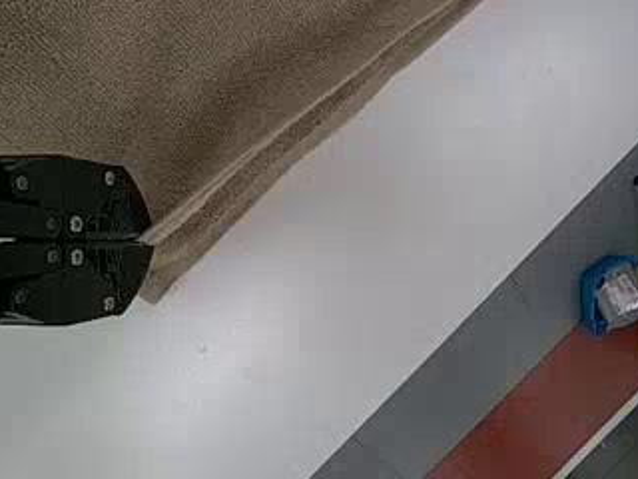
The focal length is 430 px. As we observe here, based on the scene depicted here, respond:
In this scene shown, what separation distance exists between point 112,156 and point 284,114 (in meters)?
0.093

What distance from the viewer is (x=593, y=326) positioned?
6.059 feet

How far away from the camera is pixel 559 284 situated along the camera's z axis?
5.787ft

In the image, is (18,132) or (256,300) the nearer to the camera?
(18,132)

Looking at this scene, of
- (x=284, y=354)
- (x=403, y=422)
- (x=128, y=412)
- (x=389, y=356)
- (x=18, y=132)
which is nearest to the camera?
(x=18, y=132)

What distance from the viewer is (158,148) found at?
0.223 metres

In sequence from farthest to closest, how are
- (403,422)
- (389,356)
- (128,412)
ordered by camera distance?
(403,422), (389,356), (128,412)

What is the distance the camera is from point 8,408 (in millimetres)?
235

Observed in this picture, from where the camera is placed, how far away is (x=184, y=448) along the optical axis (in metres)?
0.294

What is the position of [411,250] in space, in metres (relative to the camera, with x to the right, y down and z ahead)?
(0.067, 0.008, 0.320)

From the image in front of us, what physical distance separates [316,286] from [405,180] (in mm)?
94

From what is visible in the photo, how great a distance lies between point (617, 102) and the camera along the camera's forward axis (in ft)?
1.175

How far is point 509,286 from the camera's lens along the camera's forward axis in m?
1.636

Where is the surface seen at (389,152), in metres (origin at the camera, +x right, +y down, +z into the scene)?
(0.046, -0.057, 0.284)

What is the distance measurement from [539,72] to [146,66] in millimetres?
267

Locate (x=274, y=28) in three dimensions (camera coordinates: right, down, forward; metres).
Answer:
(-0.024, -0.110, 0.224)

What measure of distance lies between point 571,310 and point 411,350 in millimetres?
1813

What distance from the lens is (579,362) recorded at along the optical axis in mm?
2037

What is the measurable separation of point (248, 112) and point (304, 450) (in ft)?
0.855

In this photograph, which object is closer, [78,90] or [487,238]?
[78,90]

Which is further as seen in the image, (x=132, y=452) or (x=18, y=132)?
(x=132, y=452)

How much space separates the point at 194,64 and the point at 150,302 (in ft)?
0.441

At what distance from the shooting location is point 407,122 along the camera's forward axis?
11.13 inches
